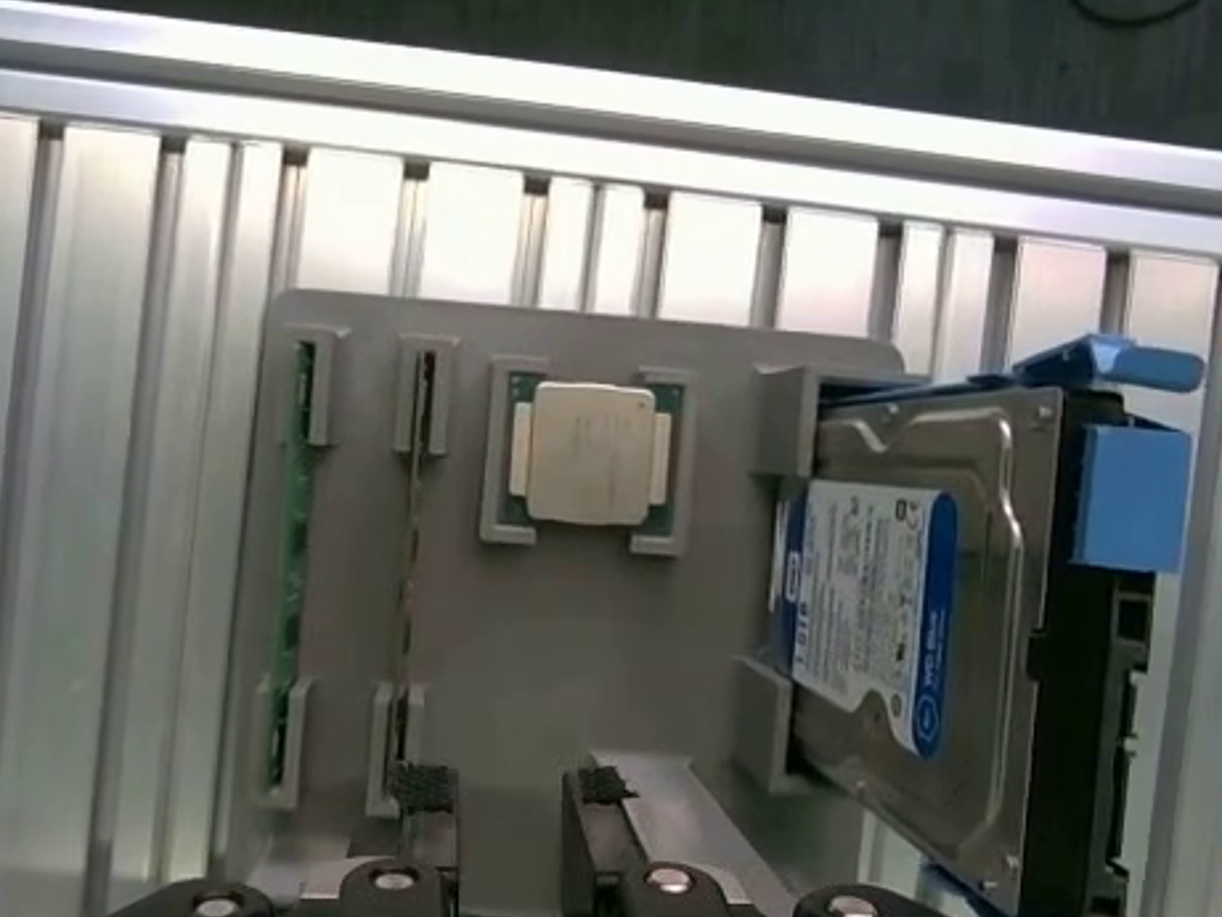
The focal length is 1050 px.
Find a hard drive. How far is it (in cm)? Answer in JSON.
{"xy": [966, 658], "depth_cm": 21.5}
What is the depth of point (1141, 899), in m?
0.36
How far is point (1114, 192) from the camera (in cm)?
35.5
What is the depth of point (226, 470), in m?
0.34
